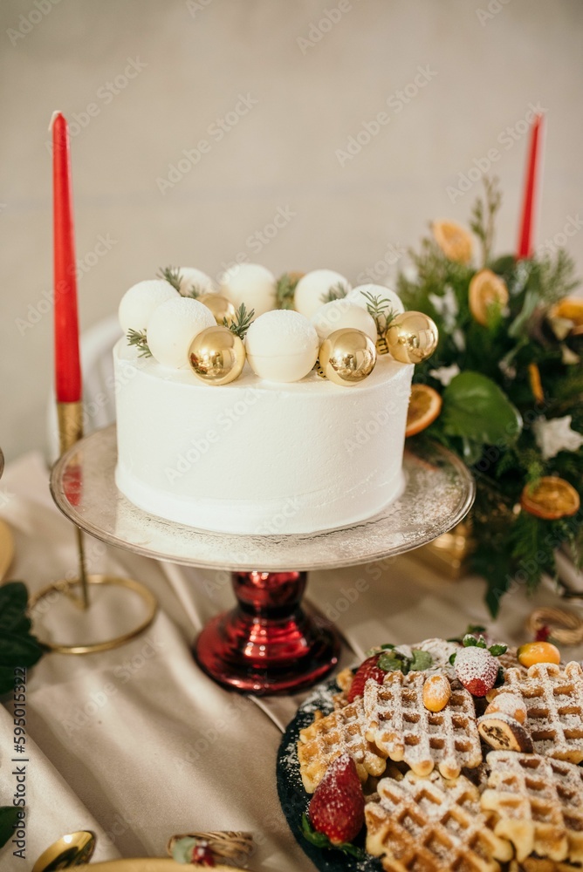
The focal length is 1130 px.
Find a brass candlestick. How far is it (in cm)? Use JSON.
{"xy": [86, 580], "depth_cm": 90.4}
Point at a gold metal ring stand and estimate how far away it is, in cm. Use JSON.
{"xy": [78, 602], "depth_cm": 92.1}
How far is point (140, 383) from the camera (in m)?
0.758
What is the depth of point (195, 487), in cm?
75.9
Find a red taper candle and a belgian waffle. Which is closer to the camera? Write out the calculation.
Red taper candle: at (64, 271), depth: about 79.4 cm
Belgian waffle: at (421, 725), depth: about 69.8 cm
Depths: 69.8 < 79.4
Closer to the camera: belgian waffle
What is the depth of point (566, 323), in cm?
97.8
